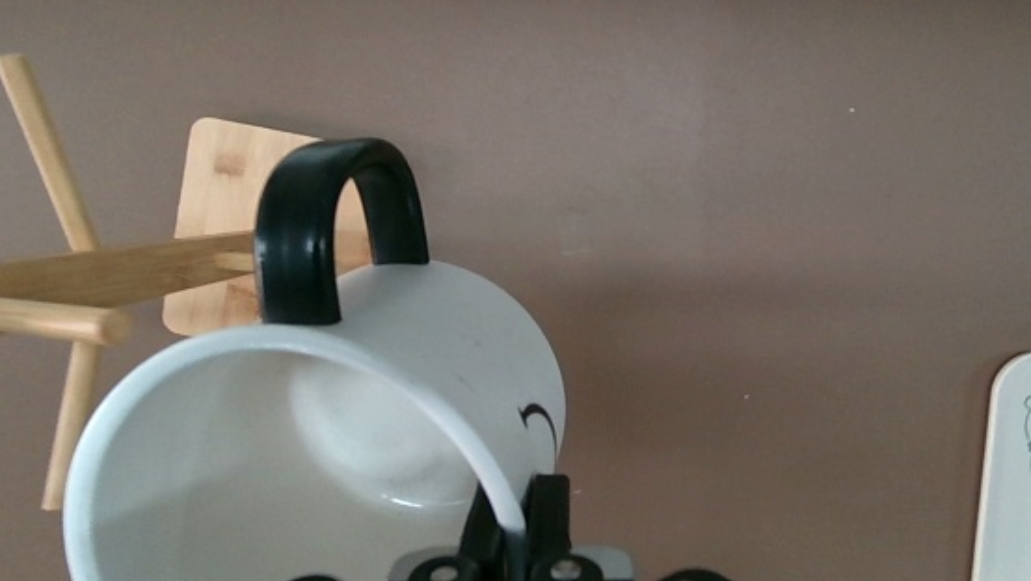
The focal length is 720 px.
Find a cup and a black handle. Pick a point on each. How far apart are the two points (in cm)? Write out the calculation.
Cup: at (322, 440), depth ≈ 21.8 cm
Black handle: at (296, 207), depth ≈ 14.0 cm
Offset in the image plane ≈ 7.0 cm
Depth offset = 21.8 − 14.0 = 7.8 cm
Straight-line distance = √(offset in the image plane² + depth offset²) = √(7.0² + 7.8²) = 10.5 cm
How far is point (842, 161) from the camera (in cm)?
51.7
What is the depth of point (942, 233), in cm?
51.9
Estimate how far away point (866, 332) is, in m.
0.53
